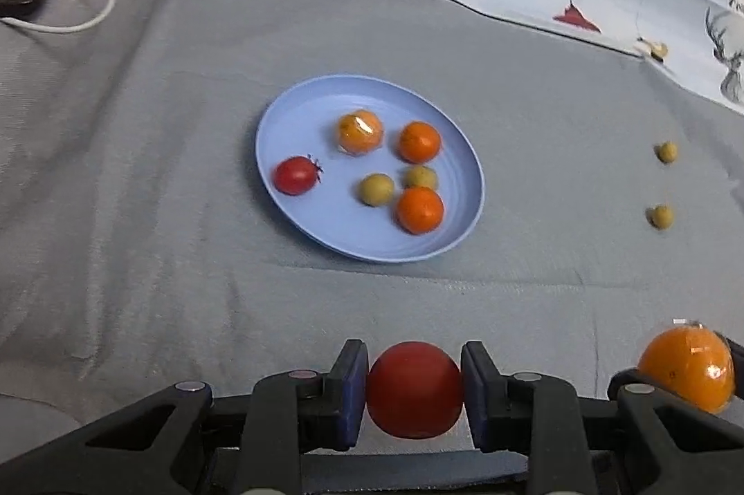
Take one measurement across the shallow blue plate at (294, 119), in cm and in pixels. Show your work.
Real size ≈ 19.7 cm
Edge pixels: (263, 113), (474, 226)
Size in the image = √((474 − 263)² + (226 − 113)²) = 239 px
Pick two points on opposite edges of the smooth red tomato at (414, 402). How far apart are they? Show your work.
Real size ≈ 2.6 cm
Edge pixels: (414, 341), (414, 439)
Size in the image = 439 − 341 = 98 px
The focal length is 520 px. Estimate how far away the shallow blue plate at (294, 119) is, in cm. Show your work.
Depth = focal length × real size ÷ size in the image = 520 × 19.7 ÷ 239 = 42.9 cm
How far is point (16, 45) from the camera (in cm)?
21.6
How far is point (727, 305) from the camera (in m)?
0.503
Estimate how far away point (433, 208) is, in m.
0.409
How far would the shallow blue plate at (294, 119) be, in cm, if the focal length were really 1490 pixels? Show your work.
Depth = focal length × real size ÷ size in the image = 1490 × 19.7 ÷ 239 = 122.8 cm
